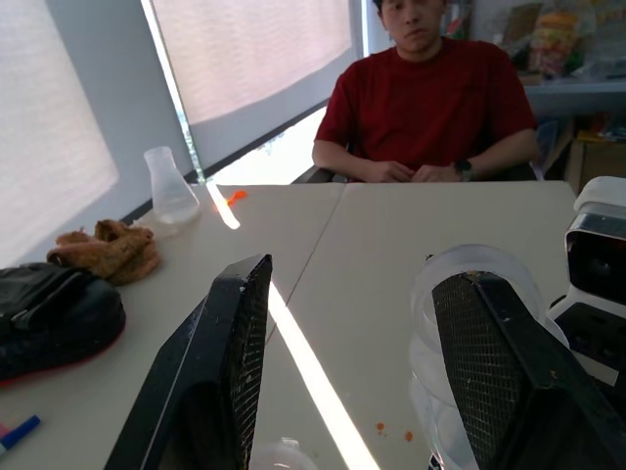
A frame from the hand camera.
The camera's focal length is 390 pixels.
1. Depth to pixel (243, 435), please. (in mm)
71mm
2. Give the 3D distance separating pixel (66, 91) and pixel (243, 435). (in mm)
961mm
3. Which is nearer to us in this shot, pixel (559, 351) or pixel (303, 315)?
pixel (559, 351)
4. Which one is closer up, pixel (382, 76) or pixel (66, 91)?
pixel (66, 91)
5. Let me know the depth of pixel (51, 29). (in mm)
760mm
